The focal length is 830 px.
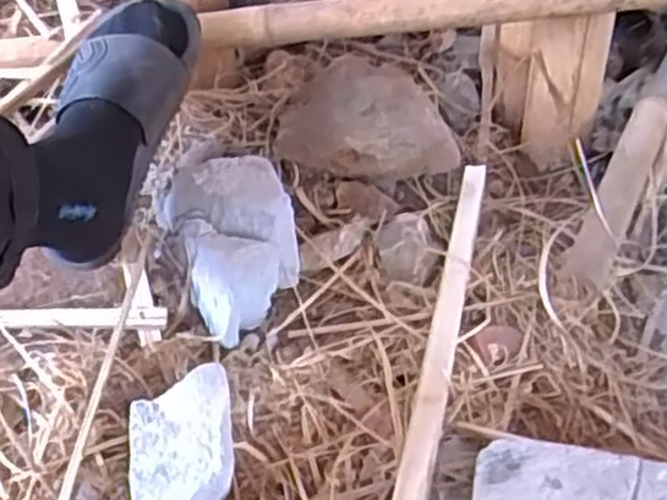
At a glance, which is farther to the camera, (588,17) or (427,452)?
(588,17)

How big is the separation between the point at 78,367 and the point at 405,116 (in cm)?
43.9

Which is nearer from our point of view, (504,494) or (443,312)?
(504,494)

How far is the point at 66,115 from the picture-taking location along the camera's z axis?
724mm

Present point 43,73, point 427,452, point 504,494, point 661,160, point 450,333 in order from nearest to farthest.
point 504,494, point 427,452, point 450,333, point 43,73, point 661,160

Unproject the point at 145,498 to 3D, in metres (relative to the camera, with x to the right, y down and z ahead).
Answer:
(-0.135, 0.177, 0.593)

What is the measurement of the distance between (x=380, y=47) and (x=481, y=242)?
1.470 ft

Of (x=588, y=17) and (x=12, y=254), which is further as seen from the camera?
(x=588, y=17)

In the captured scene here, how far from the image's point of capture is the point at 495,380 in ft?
2.389

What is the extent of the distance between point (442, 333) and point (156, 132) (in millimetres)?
325

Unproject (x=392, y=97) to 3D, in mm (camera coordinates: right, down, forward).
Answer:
(64, -168, 915)

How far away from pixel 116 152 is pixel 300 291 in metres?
0.225

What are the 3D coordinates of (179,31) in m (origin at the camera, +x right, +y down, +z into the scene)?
(-0.148, -0.210, 0.785)

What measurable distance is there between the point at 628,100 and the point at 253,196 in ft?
1.729

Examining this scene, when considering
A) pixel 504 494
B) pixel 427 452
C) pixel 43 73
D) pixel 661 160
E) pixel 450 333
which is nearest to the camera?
pixel 504 494

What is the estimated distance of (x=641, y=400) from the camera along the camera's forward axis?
0.733m

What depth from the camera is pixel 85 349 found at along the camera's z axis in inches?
27.63

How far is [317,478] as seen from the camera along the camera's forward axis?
64.4 centimetres

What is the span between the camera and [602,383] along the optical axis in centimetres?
74.5

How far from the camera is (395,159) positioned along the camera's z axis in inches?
34.99

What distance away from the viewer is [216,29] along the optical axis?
2.794 feet

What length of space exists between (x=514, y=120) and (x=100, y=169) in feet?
1.826

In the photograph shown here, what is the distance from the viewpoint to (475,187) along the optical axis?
896 millimetres
